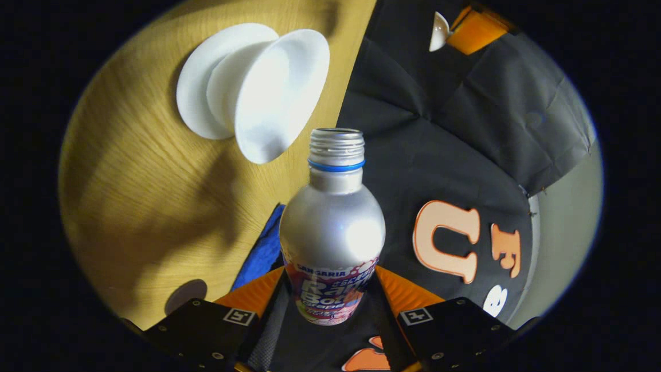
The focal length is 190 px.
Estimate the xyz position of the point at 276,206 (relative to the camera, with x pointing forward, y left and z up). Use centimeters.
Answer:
(34.8, 10.7, -4.6)

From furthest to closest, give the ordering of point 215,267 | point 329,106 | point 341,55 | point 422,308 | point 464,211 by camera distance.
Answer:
point 464,211, point 329,106, point 341,55, point 215,267, point 422,308

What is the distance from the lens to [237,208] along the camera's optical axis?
206 mm

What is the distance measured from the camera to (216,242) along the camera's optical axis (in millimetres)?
179

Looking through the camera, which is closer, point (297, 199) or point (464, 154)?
point (297, 199)

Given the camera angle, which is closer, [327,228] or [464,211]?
[327,228]

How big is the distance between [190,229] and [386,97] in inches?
27.28

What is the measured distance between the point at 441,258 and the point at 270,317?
53.8cm

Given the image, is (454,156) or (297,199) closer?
(297,199)

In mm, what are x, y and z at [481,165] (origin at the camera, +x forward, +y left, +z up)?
(575, -642, 98)

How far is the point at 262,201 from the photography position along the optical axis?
0.903ft

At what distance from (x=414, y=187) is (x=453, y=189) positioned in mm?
174

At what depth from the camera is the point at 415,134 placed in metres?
0.60

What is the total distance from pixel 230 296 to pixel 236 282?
262 mm

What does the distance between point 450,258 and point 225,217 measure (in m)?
0.59

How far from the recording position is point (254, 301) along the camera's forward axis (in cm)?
7.7

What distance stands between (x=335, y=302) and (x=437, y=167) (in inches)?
24.64

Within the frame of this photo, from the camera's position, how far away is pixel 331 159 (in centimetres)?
7.5

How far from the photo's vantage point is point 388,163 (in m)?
0.58

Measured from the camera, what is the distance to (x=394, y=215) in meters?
0.50

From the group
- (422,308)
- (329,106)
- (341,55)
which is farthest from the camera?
(329,106)

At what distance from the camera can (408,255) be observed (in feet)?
1.44

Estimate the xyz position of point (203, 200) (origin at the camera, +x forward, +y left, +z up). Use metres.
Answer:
(0.136, 0.114, -0.014)
